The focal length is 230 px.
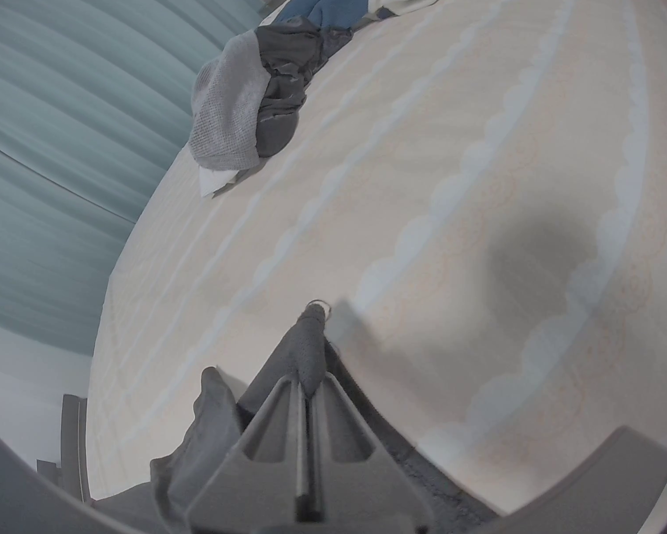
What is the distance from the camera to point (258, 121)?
208mm

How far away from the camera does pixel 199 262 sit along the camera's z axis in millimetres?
242

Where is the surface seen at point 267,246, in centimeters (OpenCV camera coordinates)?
(-5.3, -1.6, 17.9)

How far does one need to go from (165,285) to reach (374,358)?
32.8 cm

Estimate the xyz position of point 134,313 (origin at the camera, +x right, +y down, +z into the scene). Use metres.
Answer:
(-0.400, 0.100, 0.356)

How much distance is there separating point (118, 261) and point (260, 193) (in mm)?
1326

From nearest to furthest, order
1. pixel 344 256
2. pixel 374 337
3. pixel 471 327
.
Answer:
pixel 471 327, pixel 374 337, pixel 344 256

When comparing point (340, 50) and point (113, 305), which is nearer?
point (340, 50)

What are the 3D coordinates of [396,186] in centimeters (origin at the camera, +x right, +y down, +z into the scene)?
(3.9, -4.7, 13.1)

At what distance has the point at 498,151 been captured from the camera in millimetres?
102

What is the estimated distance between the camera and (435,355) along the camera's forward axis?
9.1cm

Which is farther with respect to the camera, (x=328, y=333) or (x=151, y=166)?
(x=151, y=166)

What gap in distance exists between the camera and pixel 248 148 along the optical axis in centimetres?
21.3

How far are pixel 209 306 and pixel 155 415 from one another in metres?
0.166

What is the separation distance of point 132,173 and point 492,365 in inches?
64.94

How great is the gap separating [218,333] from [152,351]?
0.585ft

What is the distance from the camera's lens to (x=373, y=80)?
0.185 m

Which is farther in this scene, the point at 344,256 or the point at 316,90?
the point at 316,90

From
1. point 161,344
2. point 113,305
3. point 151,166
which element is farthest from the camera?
point 151,166

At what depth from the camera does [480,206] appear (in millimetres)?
101

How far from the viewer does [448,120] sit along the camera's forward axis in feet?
0.411

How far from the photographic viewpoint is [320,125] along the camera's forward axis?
8.08 inches

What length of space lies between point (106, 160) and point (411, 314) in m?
1.639
